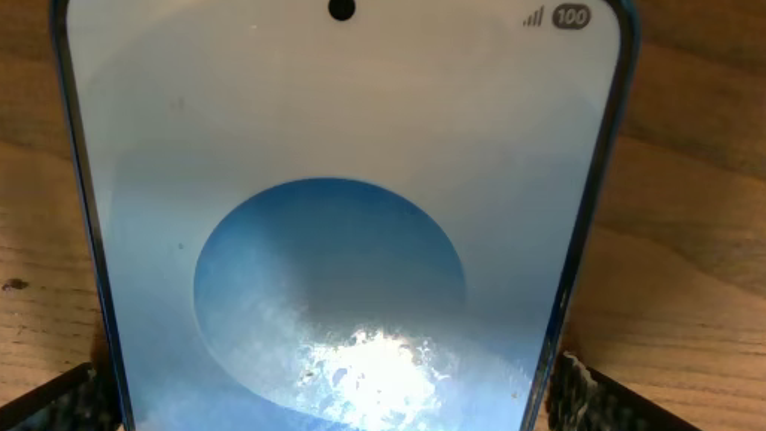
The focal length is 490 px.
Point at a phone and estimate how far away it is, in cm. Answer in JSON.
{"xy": [343, 115], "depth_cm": 6.4}
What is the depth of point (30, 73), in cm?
7.1
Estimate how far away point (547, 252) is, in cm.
7.2
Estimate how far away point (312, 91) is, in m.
0.063
